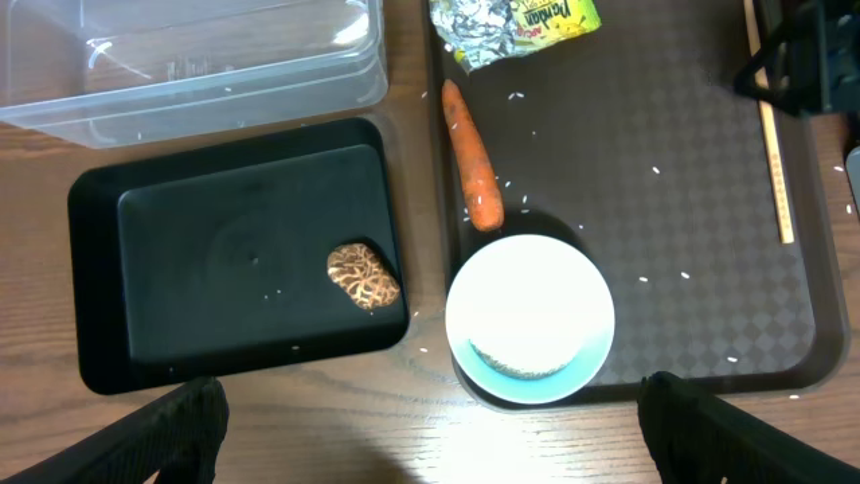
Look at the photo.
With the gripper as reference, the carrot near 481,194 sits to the right.
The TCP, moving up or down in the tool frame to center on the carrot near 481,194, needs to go 4.6 cm down.
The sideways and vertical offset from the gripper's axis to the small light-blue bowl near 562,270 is 9.8 cm right and 9.2 cm down.
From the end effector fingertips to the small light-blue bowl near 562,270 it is 25.5 cm.
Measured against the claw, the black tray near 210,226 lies left.
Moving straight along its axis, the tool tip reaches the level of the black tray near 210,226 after 28.4 cm.
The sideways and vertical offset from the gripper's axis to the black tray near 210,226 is 19.9 cm left and 8.6 cm down.
